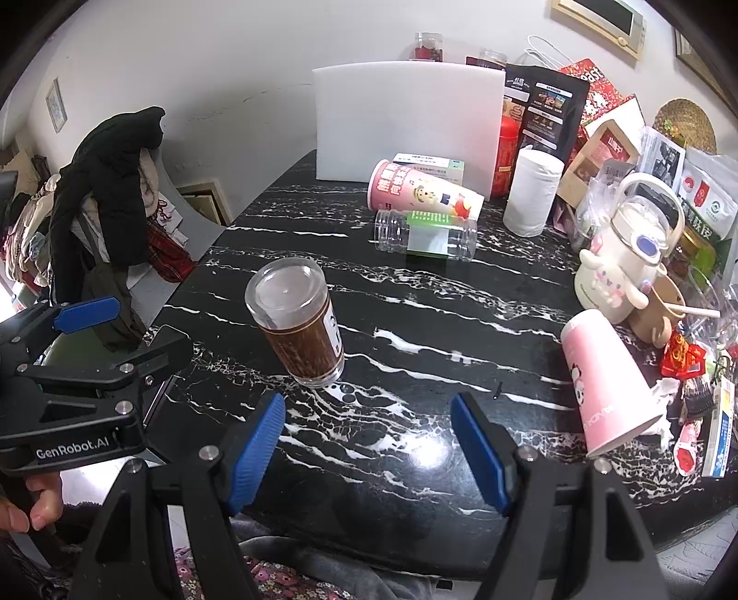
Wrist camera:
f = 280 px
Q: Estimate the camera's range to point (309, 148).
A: Approximately 27.8 in
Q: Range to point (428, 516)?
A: Approximately 7.7 in
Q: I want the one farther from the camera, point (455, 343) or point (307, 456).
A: Point (455, 343)
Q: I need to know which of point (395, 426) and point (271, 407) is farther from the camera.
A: Point (395, 426)
